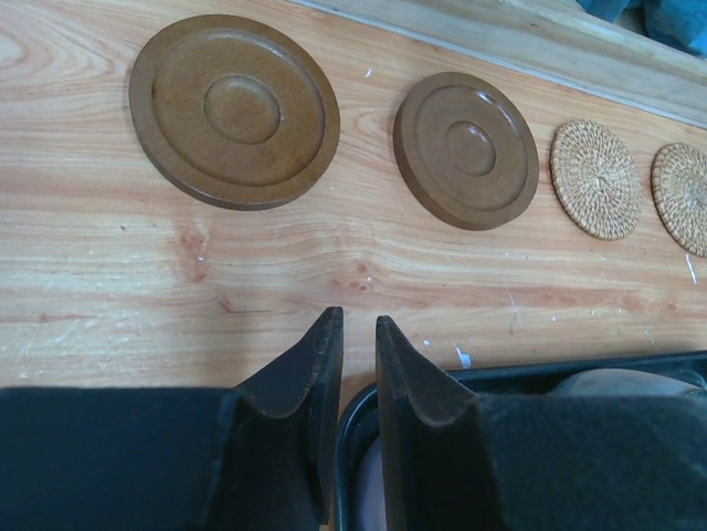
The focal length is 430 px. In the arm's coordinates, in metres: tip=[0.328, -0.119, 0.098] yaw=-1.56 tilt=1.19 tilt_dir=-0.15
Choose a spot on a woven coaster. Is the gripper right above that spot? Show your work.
Woven coaster: at (594, 177)
Spot straight below the gripper: (298, 345)
Gap right in the image ≈ 0.224 m
Gap up in the image ≈ 0.142 m
Image right, in the arm's axes = (cos(yaw), sin(yaw)) = (cos(-1.56), sin(-1.56)) = (0.011, -1.000)
Image up, in the arm's axes = (-sin(yaw), cos(yaw)) = (1.000, 0.011)
Move = gap right × image right + gap up × image up = 0.224 × (0.011, -1.000) + 0.142 × (1.000, 0.011) = (0.144, -0.222) m
Goal = tip + move = (0.328, -0.119) + (0.144, -0.222) = (0.472, -0.341) m
Distance to move = √(0.144² + (-0.222)²) = 0.265 m
Lined up (within 0.02 m)? 0.265 ≥ 0.02, so no
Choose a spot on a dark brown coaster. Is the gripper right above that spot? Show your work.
Dark brown coaster: at (234, 107)
Spot straight below the gripper: (298, 345)
Gap right in the image ≈ -0.047 m
Gap up in the image ≈ 0.123 m
Image right, in the arm's axes = (cos(yaw), sin(yaw)) = (cos(-1.56), sin(-1.56)) = (0.011, -1.000)
Image up, in the arm's axes = (-sin(yaw), cos(yaw)) = (1.000, 0.011)
Move = gap right × image right + gap up × image up = -0.047 × (0.011, -1.000) + 0.123 × (1.000, 0.011) = (0.122, 0.048) m
Goal = tip + move = (0.328, -0.119) + (0.122, 0.048) = (0.450, -0.071) m
Distance to move = √(0.122² + 0.048²) = 0.131 m
Lined up (within 0.02 m)? 0.131 ≥ 0.02, so no
